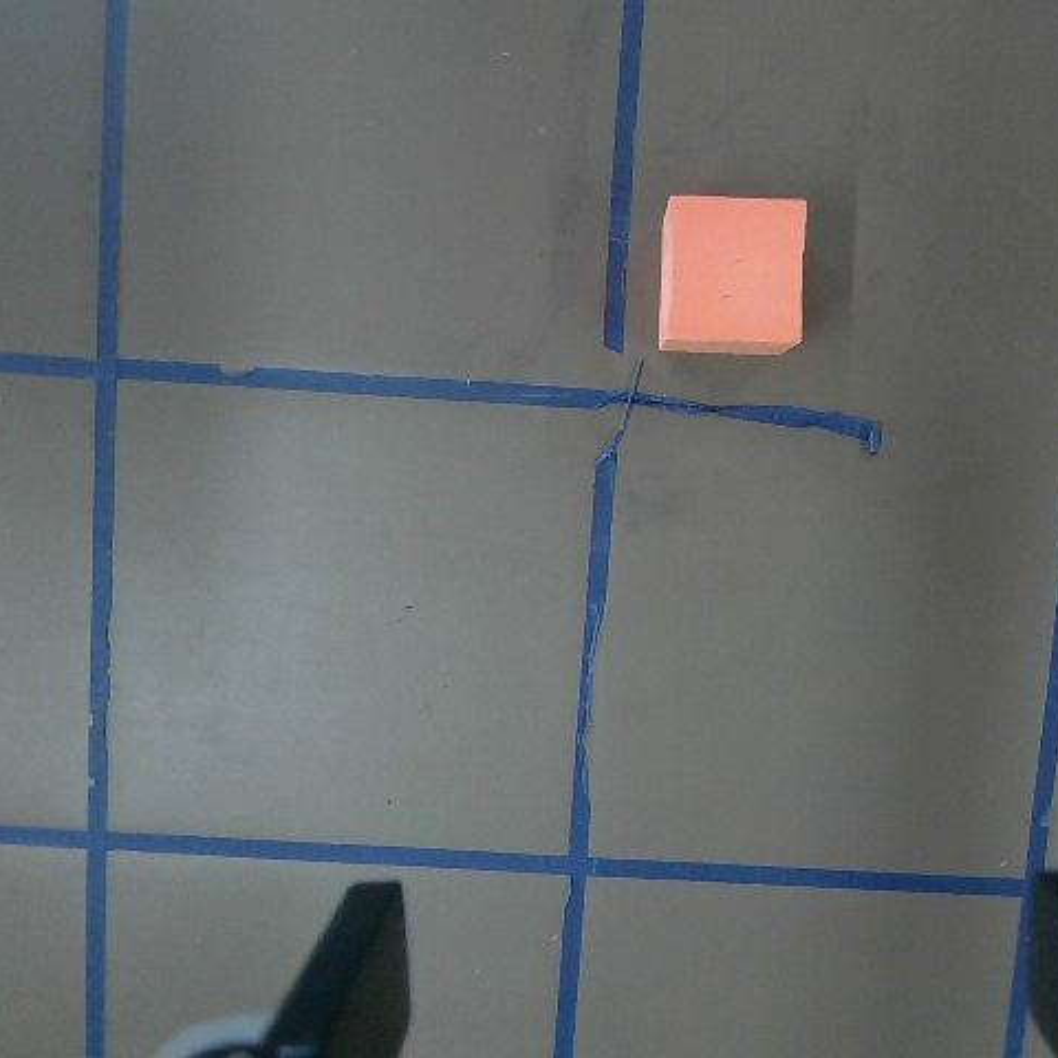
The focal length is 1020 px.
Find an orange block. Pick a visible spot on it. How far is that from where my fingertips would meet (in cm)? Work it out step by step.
Where the fingertips would meet: pixel (711, 901), depth ≈ 16.0 cm
Orange block: pixel (730, 252), depth ≈ 43.6 cm
Forward = object depth - fingertip depth = 43.6 - 16.0 = 27.6 cm
Right of the fingertips ≈ 2.9 cm
Down from the fingertips ≈ -17.7 cm
Straight-line distance = sqrt(forward^2 + right^2 + down^2) = sqrt(27.6^2 + 2.9^2 + (-17.7)^2) = 32.9 cm
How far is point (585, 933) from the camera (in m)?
0.528
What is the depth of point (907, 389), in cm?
50.3
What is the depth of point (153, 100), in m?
0.480
